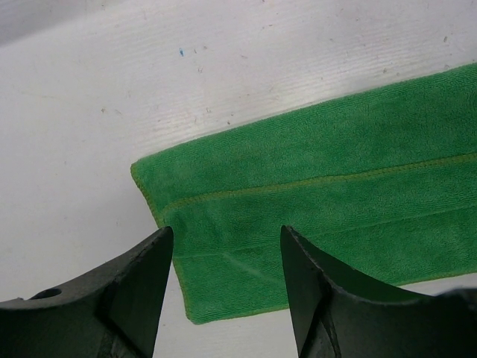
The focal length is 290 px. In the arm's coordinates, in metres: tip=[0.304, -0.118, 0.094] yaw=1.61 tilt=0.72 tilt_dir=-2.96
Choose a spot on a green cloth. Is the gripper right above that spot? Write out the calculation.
Green cloth: at (370, 171)
Spot straight below the gripper: (243, 199)
Error right in the picture ≈ 0.093 m
Error up in the picture ≈ 0.022 m
Picture right, in the arm's axes = (cos(yaw), sin(yaw)) = (cos(1.61), sin(1.61)) = (-0.039, 0.999)
Picture up, in the arm's axes = (-sin(yaw), cos(yaw)) = (-0.999, -0.039)
Move = error right * picture right + error up * picture up = 0.093 * (-0.039, 0.999) + 0.022 * (-0.999, -0.039) = (-0.026, 0.092) m
Goal = tip + move = (0.304, -0.118) + (-0.026, 0.092) = (0.278, -0.026) m
Length of the move = sqrt((-0.026)^2 + 0.092^2) = 0.096 m
Lined up (within 0.02 m)? 0.096 >= 0.02, so no
